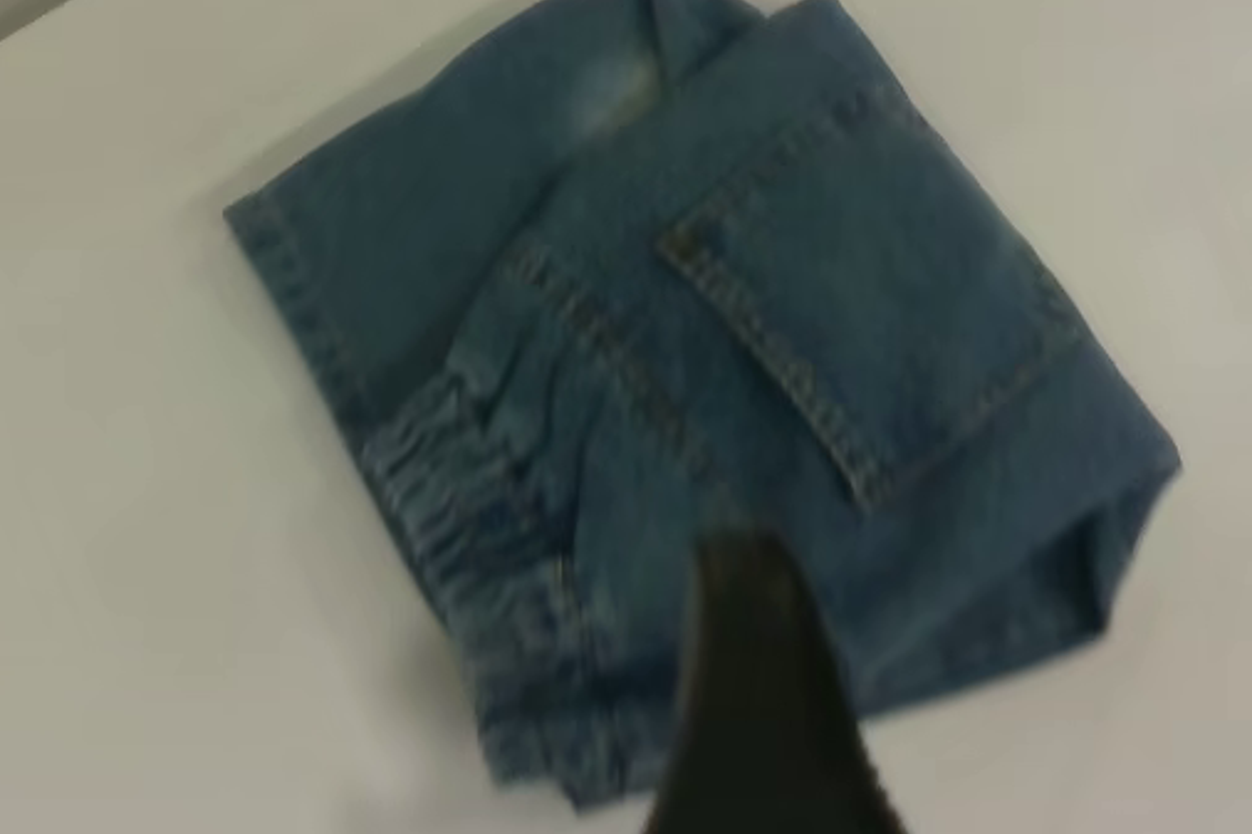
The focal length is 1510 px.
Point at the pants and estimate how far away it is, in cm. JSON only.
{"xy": [733, 335], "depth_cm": 52.2}
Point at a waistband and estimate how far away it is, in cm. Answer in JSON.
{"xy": [486, 533], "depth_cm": 49.4}
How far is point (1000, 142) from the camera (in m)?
0.59
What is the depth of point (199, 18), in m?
0.61
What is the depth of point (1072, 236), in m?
0.58
